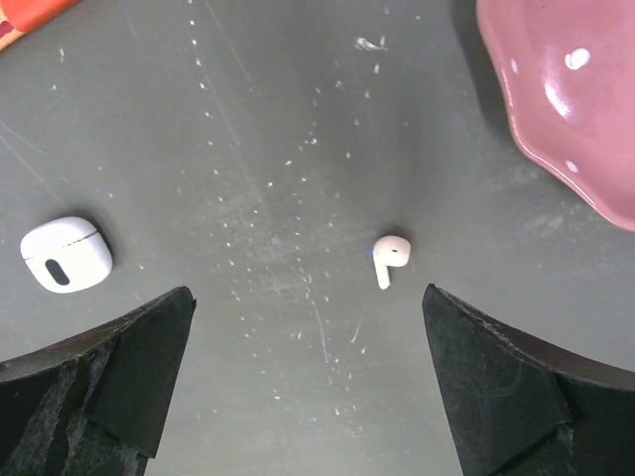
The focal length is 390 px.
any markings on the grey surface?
Yes, it's covered in pale scratches, specks and scuffs.
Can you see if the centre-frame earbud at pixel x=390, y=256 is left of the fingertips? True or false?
false
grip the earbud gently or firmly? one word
gently
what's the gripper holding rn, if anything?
nothing, it's empty
